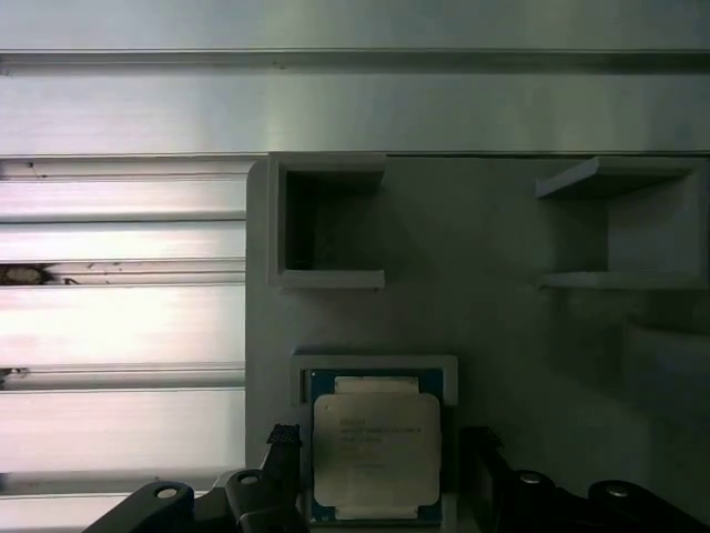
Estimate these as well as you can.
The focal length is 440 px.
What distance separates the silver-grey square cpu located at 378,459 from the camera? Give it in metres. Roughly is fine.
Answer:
0.15 metres.
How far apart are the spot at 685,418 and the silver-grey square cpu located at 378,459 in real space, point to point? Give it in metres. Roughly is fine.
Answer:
0.10 metres.
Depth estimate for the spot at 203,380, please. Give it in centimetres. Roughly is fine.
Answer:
17 centimetres.
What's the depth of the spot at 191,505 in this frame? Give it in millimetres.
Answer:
97 millimetres.
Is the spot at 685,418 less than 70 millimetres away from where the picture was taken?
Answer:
No.
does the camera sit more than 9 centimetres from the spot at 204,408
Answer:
Yes.
